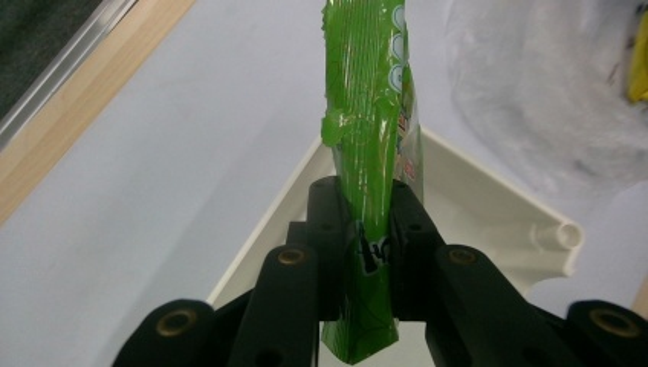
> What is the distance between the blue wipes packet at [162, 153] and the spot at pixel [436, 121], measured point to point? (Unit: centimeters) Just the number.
not found
